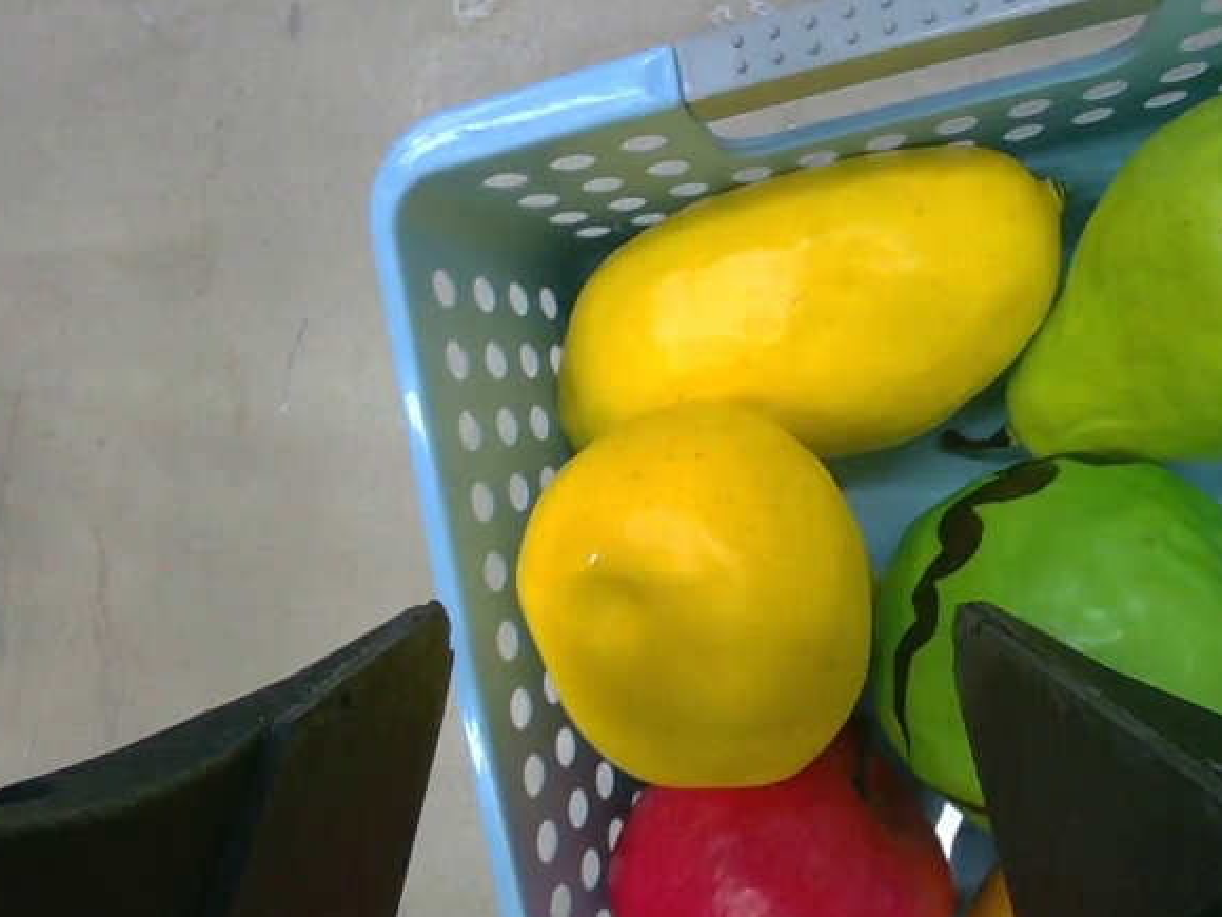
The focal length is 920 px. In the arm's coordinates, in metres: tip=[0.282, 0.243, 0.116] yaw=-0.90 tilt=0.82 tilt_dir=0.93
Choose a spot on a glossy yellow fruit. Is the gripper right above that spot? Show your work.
Glossy yellow fruit: at (685, 553)
Where the gripper would land: (717, 632)
Offset right in the picture ≈ -0.006 m
Offset up in the picture ≈ 0.014 m
Picture right, in the arm's axes = (cos(yaw), sin(yaw)) = (cos(-0.90), sin(-0.90)) = (0.622, -0.783)
Picture up, in the arm's axes = (-sin(yaw), cos(yaw)) = (0.783, 0.622)
Move = offset right × picture right + offset up × picture up = -0.006 × (0.622, -0.783) + 0.014 × (0.783, 0.622) = (0.007, 0.013) m
Goal = tip + move = (0.282, 0.243) + (0.007, 0.013) = (0.289, 0.256) m
Distance to move = √(0.007² + 0.013²) = 0.015 m
Lined up (within 0.02 m)? 0.015 < 0.02, so yes
